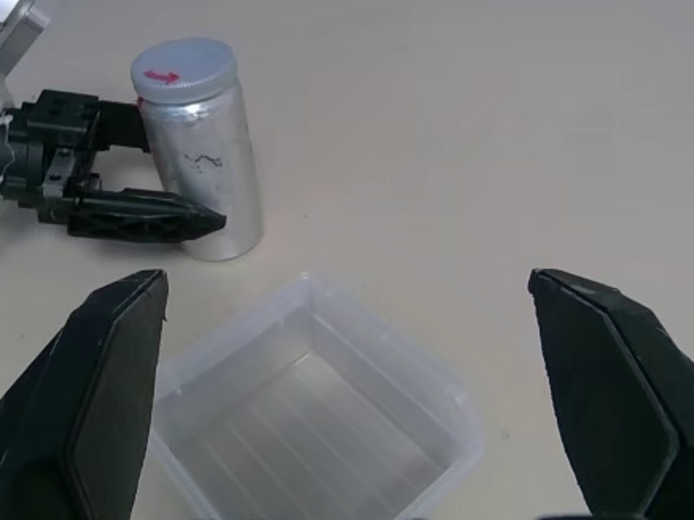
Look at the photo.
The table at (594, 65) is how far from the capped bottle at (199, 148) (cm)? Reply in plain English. The direct distance between the capped bottle at (199, 148) and the table at (594, 65) works out to 35.2 centimeters.
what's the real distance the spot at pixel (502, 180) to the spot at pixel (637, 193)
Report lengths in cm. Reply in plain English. The estimated distance from the spot at pixel (637, 193) to the spot at pixel (502, 180) is 8.0 centimeters.
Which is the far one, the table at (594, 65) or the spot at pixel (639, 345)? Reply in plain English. Seen from the camera, of the table at (594, 65) and the spot at pixel (639, 345) the further one is the table at (594, 65).
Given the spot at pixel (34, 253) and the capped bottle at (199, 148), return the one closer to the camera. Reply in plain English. The spot at pixel (34, 253) and the capped bottle at (199, 148) differ in depth, and the closer of them is the capped bottle at (199, 148).
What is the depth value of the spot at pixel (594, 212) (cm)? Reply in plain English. The depth of the spot at pixel (594, 212) is 38.5 centimeters.
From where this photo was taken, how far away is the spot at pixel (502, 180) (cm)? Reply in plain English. The spot at pixel (502, 180) sits 41.3 centimeters from the camera.
